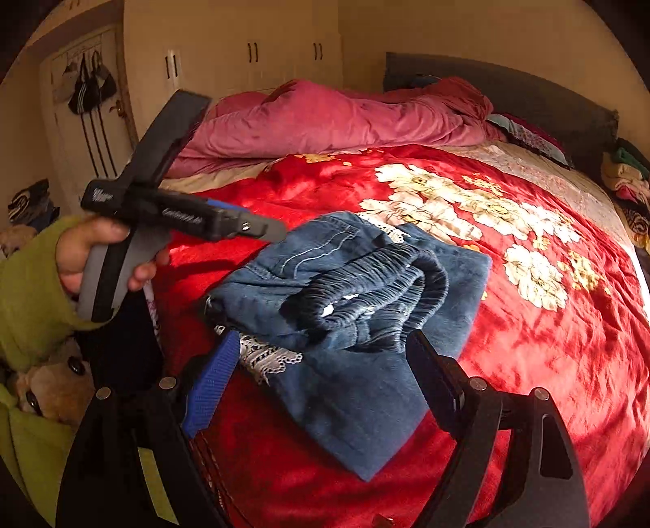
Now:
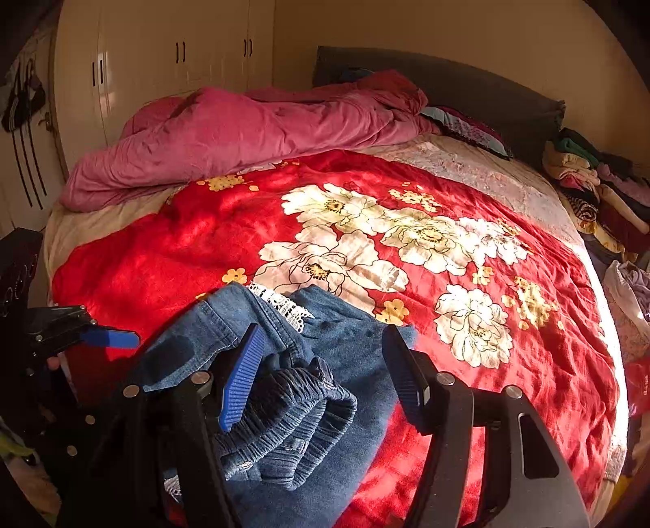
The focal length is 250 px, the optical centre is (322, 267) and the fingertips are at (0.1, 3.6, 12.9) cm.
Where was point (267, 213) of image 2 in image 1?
[363, 178]
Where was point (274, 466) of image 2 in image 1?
[383, 320]
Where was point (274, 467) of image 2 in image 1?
[383, 321]
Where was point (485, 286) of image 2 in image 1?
[544, 251]
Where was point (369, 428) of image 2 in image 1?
[457, 321]
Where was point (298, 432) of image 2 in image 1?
[404, 298]
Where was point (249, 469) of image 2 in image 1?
[360, 323]
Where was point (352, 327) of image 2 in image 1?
[442, 246]
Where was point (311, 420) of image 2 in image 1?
[414, 292]
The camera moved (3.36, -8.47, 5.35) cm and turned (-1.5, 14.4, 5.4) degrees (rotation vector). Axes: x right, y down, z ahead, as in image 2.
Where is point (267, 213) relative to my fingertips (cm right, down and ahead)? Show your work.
Same point in image 1: (363, 178)
Lens distortion: too large to triangulate
Depth ≈ 34.7 cm
Right of the camera ≈ -8.0 cm
Down from the camera ≈ -7.8 cm
Offset = (right, down, depth) - fingertips = (-8.0, -7.8, 34.7) - (0.1, 3.6, 12.9) = (-8.1, -11.4, 21.8) cm
Would closing now pinch that exact spot? no
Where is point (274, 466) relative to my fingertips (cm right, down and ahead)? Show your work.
Same point in image 1: (383, 320)
Lens distortion: too large to triangulate
Depth ≈ 11.4 cm
Right of the camera ≈ -3.0 cm
Down from the camera ≈ 12.1 cm
Offset = (right, down, depth) - fingertips = (-3.0, 12.1, 11.4) - (0.1, 3.6, 12.9) = (-3.1, 8.5, -1.5) cm
Would closing now pinch that exact spot? no
